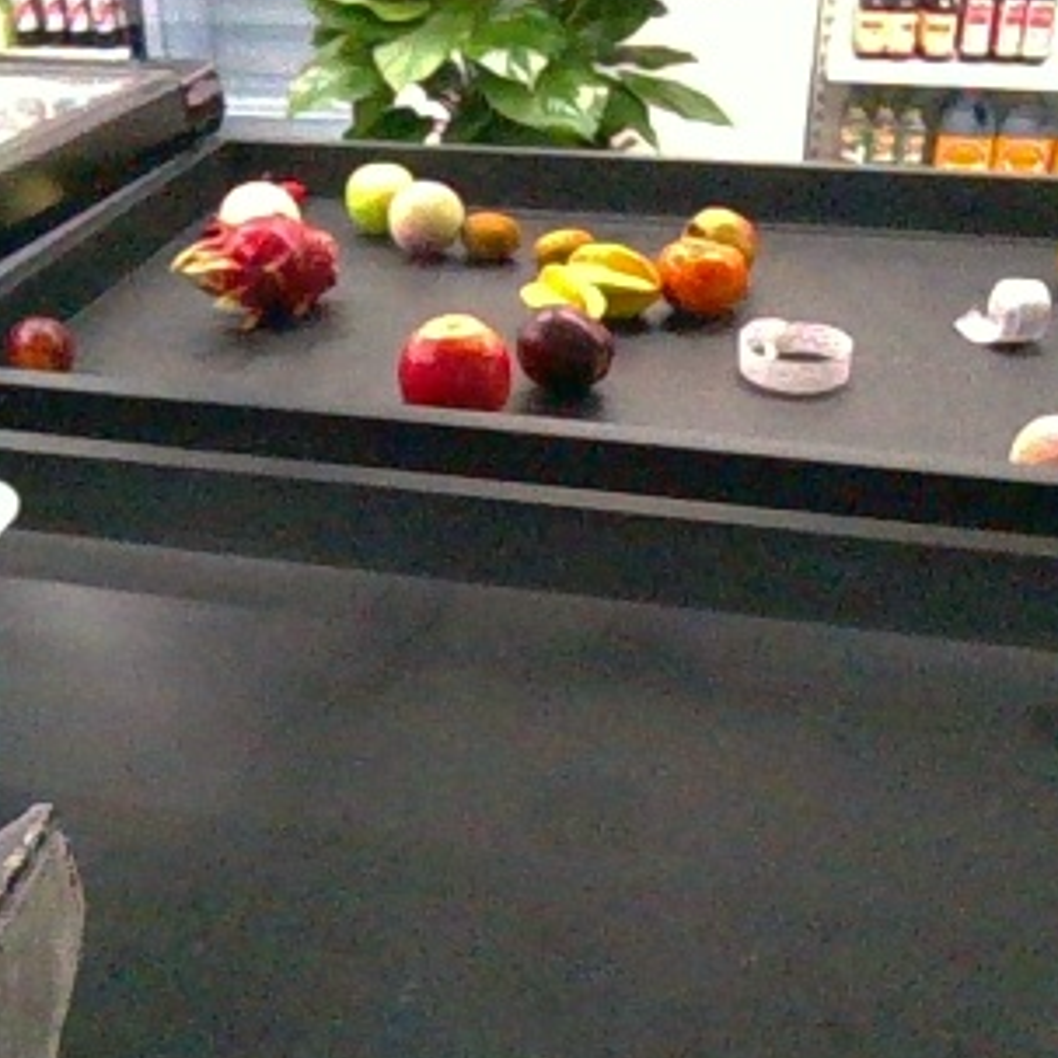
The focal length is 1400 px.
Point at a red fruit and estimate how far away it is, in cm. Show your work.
Pixel: (267, 267)
Edge pixels: (225, 225), (309, 309)
Apparent span = sqrt((309 - 225)**2 + (309 - 225)**2) = 119 px
Physical span ~ 11.2 cm
Depth = focal length * physical span / apparent span = 1400 * 11.2 / 119 = 131.8 cm
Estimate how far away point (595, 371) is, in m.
1.19
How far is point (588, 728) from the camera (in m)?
0.80
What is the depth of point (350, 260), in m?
1.47
